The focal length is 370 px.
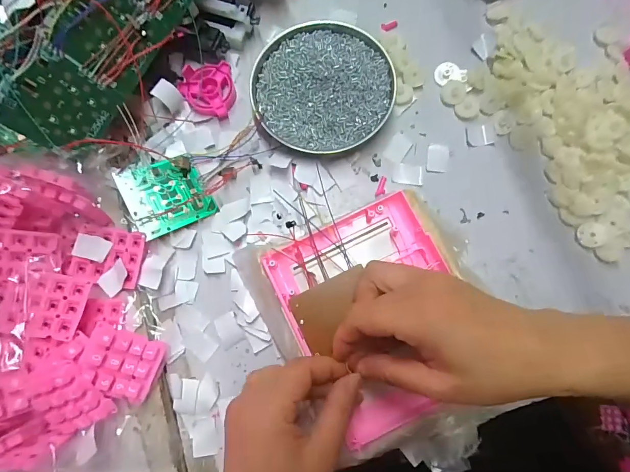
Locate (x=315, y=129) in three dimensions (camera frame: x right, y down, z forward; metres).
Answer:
(0.000, -0.103, 0.360)

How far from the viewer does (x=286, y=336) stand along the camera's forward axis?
0.30m

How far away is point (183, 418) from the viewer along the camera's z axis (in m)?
0.33

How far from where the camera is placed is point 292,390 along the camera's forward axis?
0.23 metres

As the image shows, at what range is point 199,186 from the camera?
1.179 ft

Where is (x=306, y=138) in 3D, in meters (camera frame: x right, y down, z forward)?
(-0.009, -0.094, 0.357)

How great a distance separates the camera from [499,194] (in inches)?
13.88

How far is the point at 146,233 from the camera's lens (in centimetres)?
33.6

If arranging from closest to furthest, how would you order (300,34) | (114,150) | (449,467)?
(449,467), (114,150), (300,34)

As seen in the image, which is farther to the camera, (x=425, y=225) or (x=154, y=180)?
(x=154, y=180)

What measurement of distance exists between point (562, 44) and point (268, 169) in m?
0.32

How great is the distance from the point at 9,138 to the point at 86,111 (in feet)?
0.24

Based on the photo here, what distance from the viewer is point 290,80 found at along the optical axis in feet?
1.18

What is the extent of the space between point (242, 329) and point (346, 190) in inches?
6.40

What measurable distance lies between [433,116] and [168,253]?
11.34 inches

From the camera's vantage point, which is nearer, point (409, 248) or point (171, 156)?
point (409, 248)

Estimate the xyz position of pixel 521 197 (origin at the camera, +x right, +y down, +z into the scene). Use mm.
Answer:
(195, -37, 352)

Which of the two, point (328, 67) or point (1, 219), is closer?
point (1, 219)

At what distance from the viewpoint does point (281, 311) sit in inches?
11.91

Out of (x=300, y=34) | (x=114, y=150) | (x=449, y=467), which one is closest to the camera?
(x=449, y=467)

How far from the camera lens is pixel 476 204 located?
1.153 feet

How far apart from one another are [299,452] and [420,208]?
0.20 m

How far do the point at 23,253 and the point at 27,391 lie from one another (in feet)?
0.35
